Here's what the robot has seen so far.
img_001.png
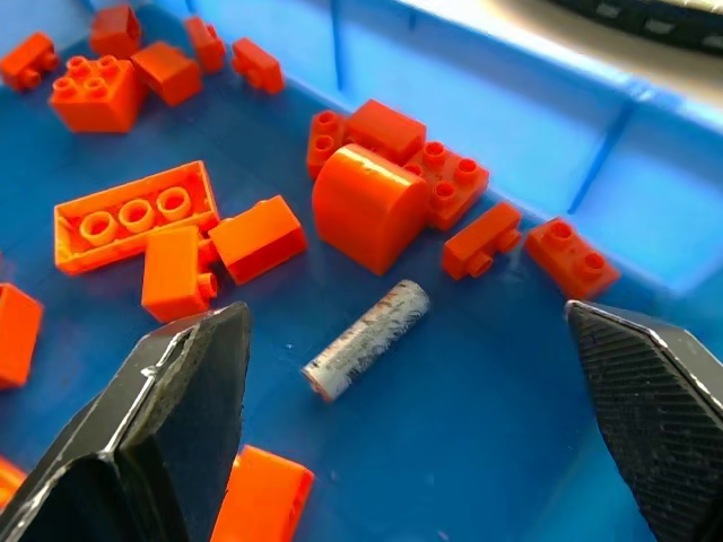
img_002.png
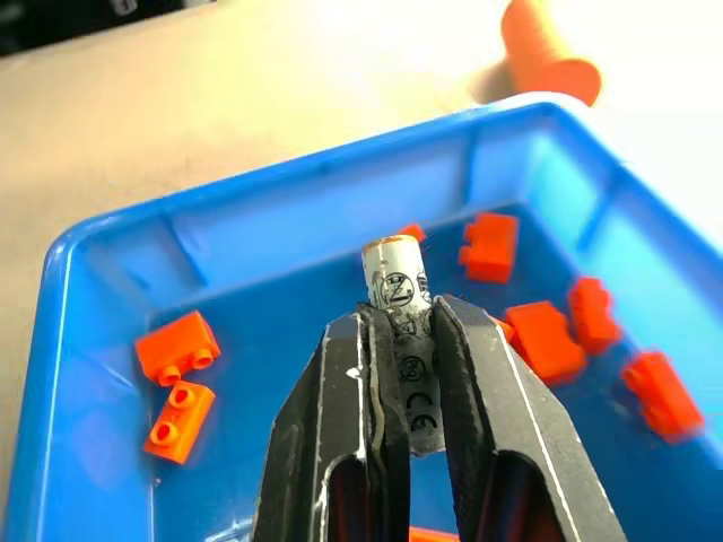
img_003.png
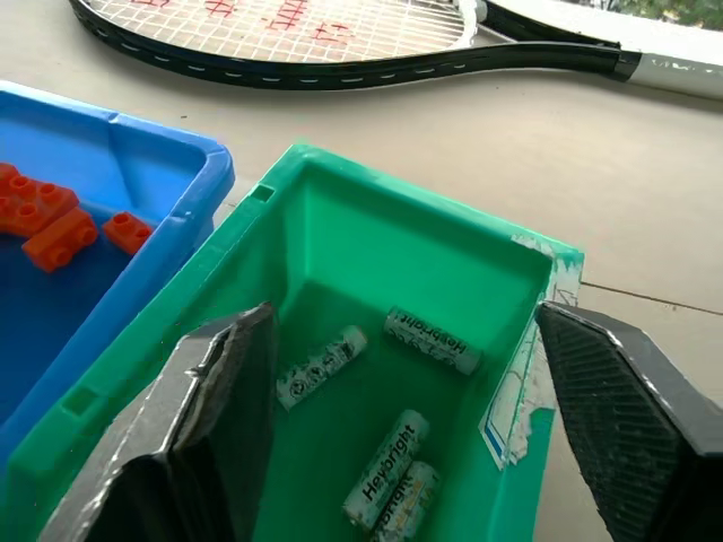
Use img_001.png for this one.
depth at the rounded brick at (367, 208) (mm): 148
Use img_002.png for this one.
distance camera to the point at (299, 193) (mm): 197
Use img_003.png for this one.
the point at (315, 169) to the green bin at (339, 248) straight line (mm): 41
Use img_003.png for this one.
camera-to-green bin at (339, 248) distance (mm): 205
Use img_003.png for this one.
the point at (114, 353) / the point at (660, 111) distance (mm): 437
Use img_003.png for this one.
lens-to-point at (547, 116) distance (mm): 350
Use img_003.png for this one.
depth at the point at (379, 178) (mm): 177
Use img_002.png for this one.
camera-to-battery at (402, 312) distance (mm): 98
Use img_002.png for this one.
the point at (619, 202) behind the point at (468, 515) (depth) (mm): 113
